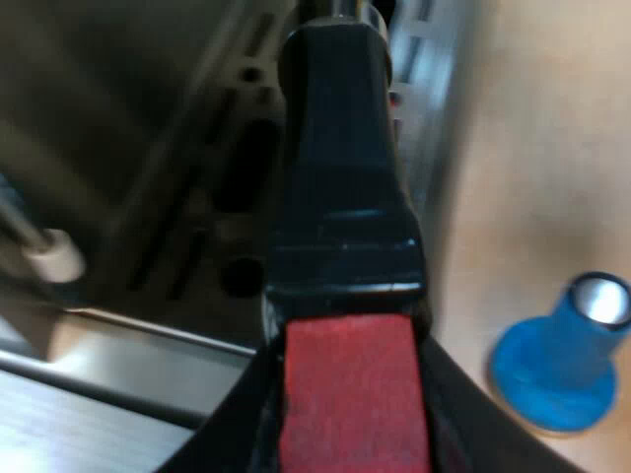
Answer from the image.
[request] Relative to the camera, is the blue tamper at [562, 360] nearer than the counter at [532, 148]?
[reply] Yes.
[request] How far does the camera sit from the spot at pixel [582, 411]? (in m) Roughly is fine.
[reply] 0.24
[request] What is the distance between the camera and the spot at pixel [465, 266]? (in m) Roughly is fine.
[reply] 0.29
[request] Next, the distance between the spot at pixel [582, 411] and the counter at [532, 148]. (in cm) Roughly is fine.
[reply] 16
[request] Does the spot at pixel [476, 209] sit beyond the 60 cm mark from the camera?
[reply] No.
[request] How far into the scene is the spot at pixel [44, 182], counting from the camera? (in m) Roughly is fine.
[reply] 0.19
